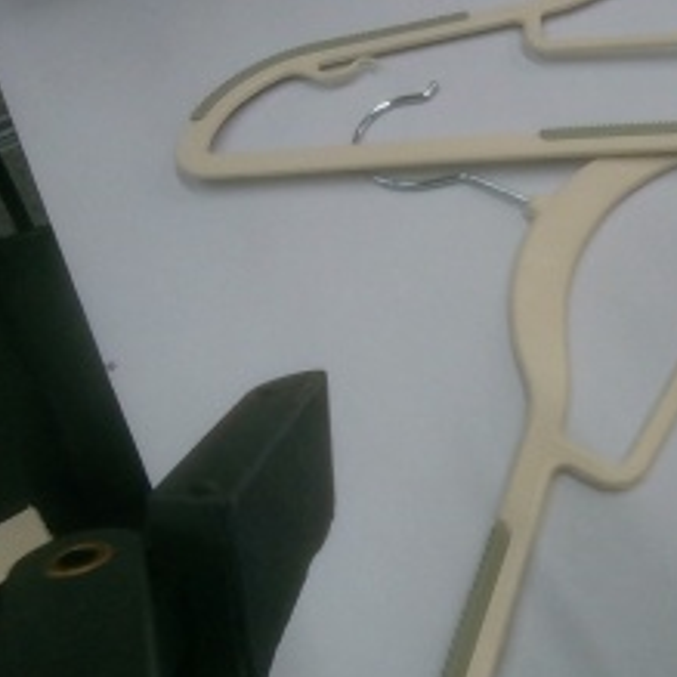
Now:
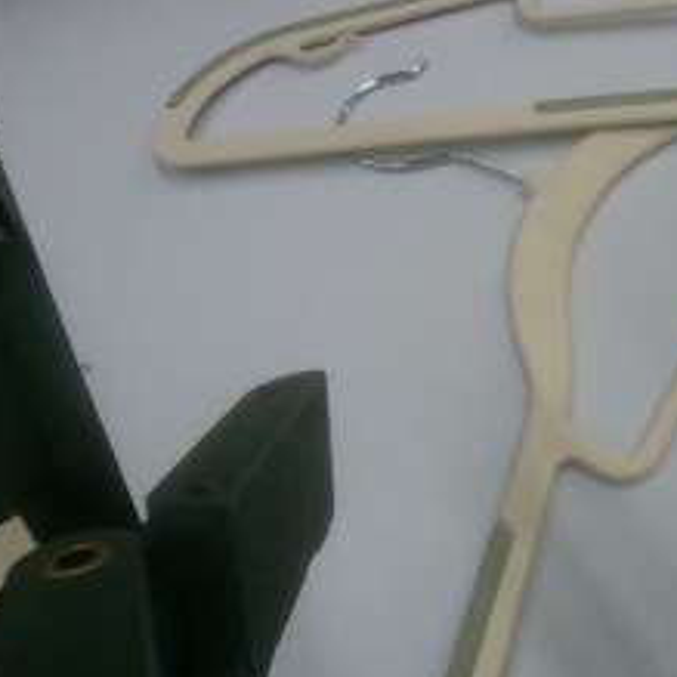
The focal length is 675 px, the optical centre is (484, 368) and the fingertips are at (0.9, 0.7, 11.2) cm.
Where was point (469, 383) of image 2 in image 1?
[471, 391]
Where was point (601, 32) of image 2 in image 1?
[604, 64]
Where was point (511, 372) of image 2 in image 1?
[511, 382]
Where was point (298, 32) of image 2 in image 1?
[317, 52]
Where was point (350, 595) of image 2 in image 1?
[355, 587]
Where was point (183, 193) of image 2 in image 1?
[204, 202]
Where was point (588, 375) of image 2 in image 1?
[584, 388]
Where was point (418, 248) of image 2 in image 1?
[426, 264]
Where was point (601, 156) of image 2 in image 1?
[601, 182]
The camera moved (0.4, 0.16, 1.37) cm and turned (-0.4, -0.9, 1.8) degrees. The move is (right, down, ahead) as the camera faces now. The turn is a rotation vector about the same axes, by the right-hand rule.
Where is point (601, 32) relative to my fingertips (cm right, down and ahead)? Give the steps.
In image 1: (604, 64)
Lens distortion: small
Without the rotation = (604, 64) rotated by (0.4, 0.9, -1.8) degrees = (606, 54)
Parallax in y = 54 - 32 = 22 px
Pixels from centre = 54 - 368 = -314 px
Depth = (focal length * move down - pixels from centre * move ahead) / parallax = (675 * 0.16 - (-314) * 1.37) / 22 = (108 - (-430.18)) / 22 = 538.18 / 22 = 24.5 cm
Right of the camera = (x - centre x) * depth / focal length = (601 - 484) * 24.5 / 675 = 4.2 cm
Down from the camera = (y - centre y) * depth / focal length = (32 - 368) * 24.5 / 675 = -12.2 cm
Offset = (right, down, depth) - fingertips = (4.2, -12.2, 24.5) - (0.9, 0.7, 11.2) = (3.3, -12.9, 13.3) cm
Between the fingers? no
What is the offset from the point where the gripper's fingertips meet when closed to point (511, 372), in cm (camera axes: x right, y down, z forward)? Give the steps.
In image 1: (511, 382)
Lens distortion: small
Without the rotation = (511, 382) rotated by (0.4, 0.9, -1.8) degrees = (522, 376)
Parallax in x = 522 - 511 = 11 px
Pixels from centre = 522 - 484 = 38 px
Depth = (focal length * move right - pixels from centre * move ahead) / parallax = (675 * 0.4 - 38 * 1.37) / 11 = (270 - 52.06) / 11 = 217.94 / 11 = 19.8 cm
Right of the camera = (x - centre x) * depth / focal length = (511 - 484) * 19.8 / 675 = 0.8 cm
Down from the camera = (y - centre y) * depth / focal length = (372 - 368) * 19.8 / 675 = 0.1 cm
Offset = (right, down, depth) - fingertips = (0.8, 0.1, 19.8) - (0.9, 0.7, 11.2) = (-0.1, -0.6, 8.6) cm
Between the fingers? no
